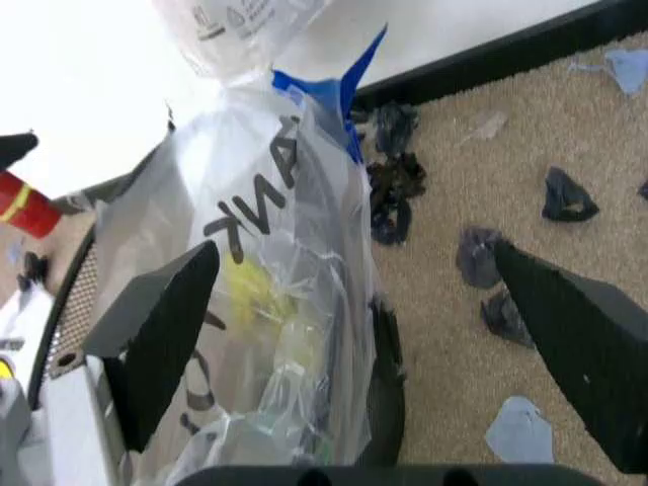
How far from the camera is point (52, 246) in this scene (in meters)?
0.79

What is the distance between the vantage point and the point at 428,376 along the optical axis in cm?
36.9

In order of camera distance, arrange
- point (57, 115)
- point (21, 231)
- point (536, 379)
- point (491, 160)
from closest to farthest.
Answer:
point (536, 379) < point (491, 160) < point (57, 115) < point (21, 231)

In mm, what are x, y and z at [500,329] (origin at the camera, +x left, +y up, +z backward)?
(-198, -68, -353)

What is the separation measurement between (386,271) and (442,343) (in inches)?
3.88

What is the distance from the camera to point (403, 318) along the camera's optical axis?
1.321ft

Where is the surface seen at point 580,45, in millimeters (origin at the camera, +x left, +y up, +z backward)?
(-333, 192, -407)

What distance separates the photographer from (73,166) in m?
0.67

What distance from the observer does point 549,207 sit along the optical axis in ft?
1.22

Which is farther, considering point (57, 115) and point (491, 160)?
point (57, 115)

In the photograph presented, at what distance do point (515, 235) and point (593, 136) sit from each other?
0.422 ft

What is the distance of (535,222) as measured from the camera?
14.77 inches

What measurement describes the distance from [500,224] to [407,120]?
6.84 inches

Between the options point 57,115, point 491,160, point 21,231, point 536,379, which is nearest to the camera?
point 536,379

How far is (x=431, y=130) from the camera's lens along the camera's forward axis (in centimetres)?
47.1

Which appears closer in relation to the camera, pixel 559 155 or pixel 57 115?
pixel 559 155

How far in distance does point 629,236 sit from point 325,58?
38.5 cm

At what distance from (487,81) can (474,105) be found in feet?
0.10

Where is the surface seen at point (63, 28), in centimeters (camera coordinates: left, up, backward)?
(35.4, 22.6, -44.7)

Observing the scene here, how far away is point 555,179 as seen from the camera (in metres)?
0.38

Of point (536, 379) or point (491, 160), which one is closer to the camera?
point (536, 379)

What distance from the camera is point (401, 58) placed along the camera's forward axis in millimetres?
449

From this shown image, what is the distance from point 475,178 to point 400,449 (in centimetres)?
26.8
